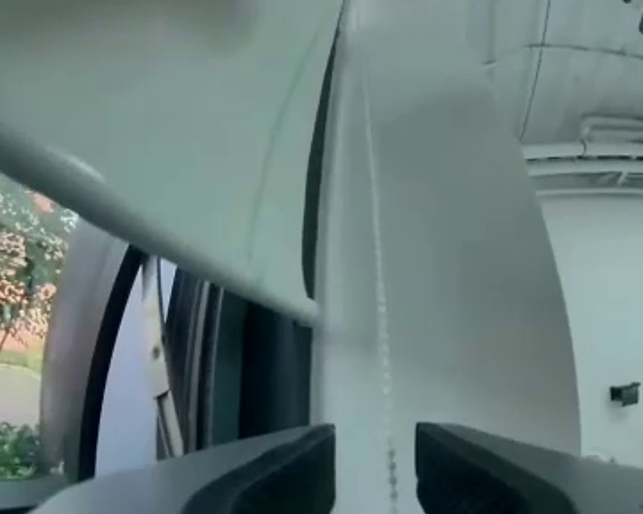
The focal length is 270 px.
[request] camera to the surface at (468, 181) distance pls
[reply] About 246 mm from the camera.
[request] Which is the more distant of the surface at (333, 331) and the surface at (438, 368)?
[reply] The surface at (333, 331) sits farther back.
[request] What's the distance from my viewpoint to the surface at (215, 350)?
[reply] The surface at (215, 350) sits about 186 mm away.
